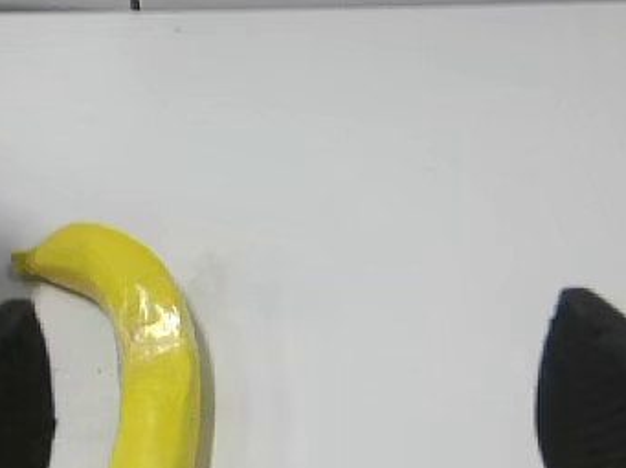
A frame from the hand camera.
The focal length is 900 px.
How far to go forward till I'm level with the banana near (144, 391)? Reply in plain English. Something like 19.3 centimeters.
Looking at this frame, should the TCP go left to align with the banana near (144, 391)? Yes.
how much up/down does the arm need to go, in the gripper's frame, to face the banana near (144, 391) straight on
Reply in plain English. 15.0 centimeters down in the tool frame.
